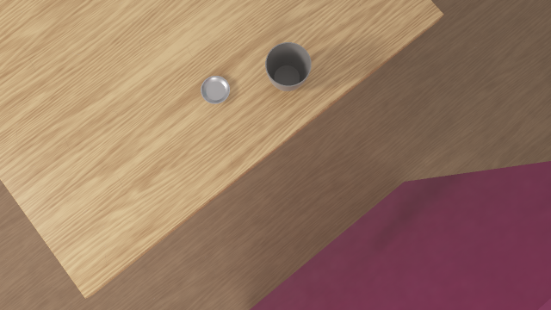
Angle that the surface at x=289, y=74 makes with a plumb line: 90°
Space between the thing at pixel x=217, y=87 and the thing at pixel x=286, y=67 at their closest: 7.6 cm
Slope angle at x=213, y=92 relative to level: 0°
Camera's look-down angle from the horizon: 83°
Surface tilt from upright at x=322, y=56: 90°
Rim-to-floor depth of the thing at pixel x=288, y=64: 7.0 cm
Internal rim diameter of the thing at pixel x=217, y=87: 5.0 cm
